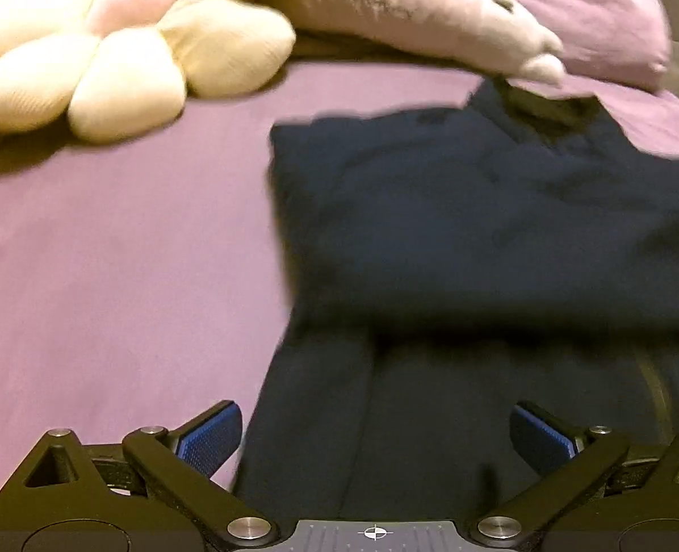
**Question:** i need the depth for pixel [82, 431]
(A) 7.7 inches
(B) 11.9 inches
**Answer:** (A) 7.7 inches

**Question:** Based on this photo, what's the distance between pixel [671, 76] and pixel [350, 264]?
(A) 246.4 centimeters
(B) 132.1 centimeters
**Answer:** (A) 246.4 centimeters

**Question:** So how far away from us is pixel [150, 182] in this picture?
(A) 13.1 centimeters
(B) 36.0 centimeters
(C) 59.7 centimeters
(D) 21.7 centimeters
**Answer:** (B) 36.0 centimeters

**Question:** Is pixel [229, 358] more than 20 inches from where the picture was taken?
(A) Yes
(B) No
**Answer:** (B) No

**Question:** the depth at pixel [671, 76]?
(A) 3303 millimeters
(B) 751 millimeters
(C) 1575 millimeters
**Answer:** (C) 1575 millimeters

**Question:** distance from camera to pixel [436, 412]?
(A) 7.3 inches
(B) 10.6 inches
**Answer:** (A) 7.3 inches

